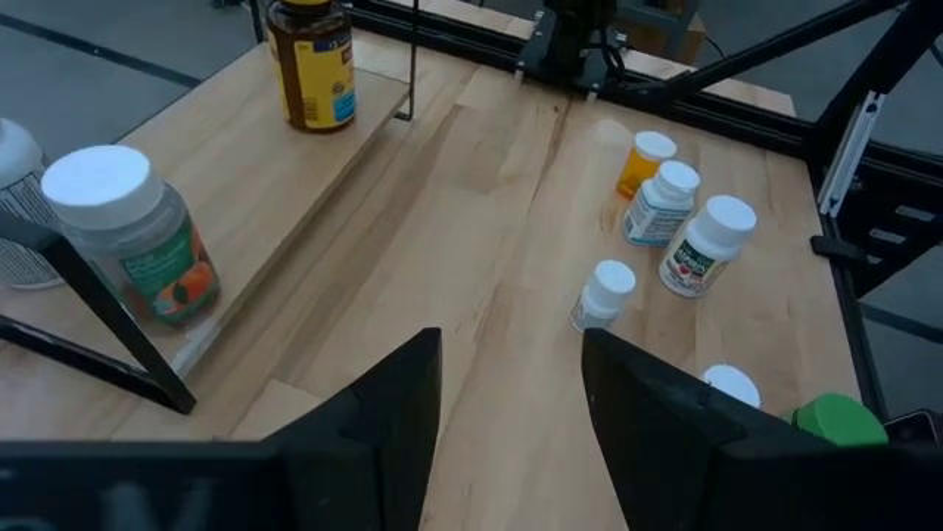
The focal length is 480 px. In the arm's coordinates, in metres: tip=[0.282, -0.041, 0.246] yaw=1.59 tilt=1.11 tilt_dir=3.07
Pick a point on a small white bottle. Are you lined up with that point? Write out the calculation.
Small white bottle: at (663, 205)
Going straight down, the gripper lands: below the picture
Offset right in the picture ≈ 0.209 m
Offset up in the picture ≈ 0.305 m
Picture right, in the arm's axes = (cos(yaw), sin(yaw)) = (cos(1.59), sin(1.59)) = (-0.019, 1.000)
Picture up, in the arm's axes = (-sin(yaw), cos(yaw)) = (-1.000, -0.019)
Move = offset right × picture right + offset up × picture up = 0.209 × (-0.019, 1.000) + 0.305 × (-1.000, -0.019) = (-0.309, 0.203) m
Goal = tip + move = (0.282, -0.041) + (-0.309, 0.203) = (-0.027, 0.162) m
Distance to move = √((-0.309)² + 0.203²) = 0.370 m
Lined up (within 0.02 m)? 0.370 ≥ 0.02, so no
